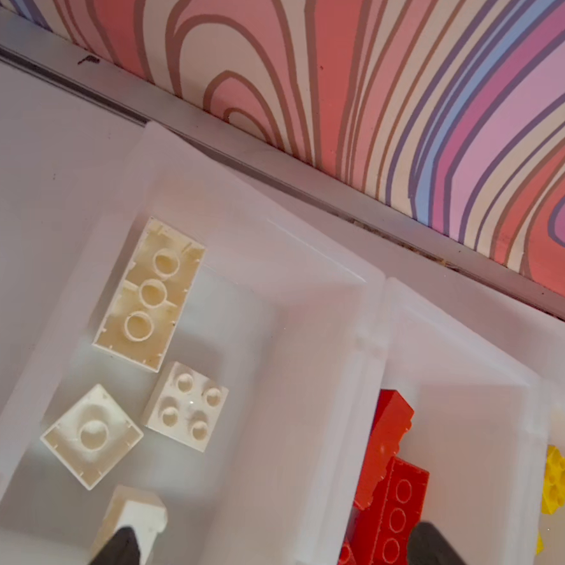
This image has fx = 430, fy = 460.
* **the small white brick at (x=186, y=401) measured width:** 3 centimeters
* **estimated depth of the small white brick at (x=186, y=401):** 21 centimeters
